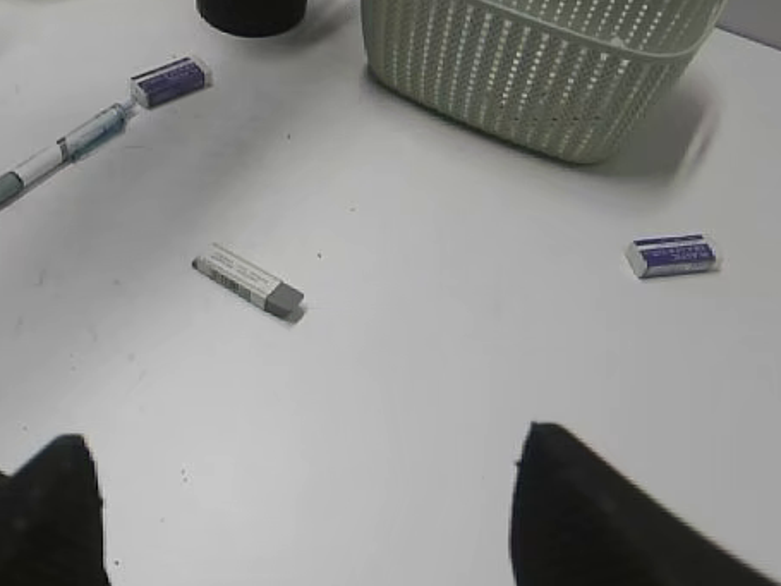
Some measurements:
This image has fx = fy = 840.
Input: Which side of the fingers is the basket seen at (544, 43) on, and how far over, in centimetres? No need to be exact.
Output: Right by 13 cm.
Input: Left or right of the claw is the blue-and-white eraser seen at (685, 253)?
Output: Right.
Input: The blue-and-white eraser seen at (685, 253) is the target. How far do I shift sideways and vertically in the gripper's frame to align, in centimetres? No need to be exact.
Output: Right by 21 cm; down by 9 cm.
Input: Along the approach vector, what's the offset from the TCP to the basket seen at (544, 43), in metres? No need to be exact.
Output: 0.37 m.
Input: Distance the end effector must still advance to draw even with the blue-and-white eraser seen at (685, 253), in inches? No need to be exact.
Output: 13 in.
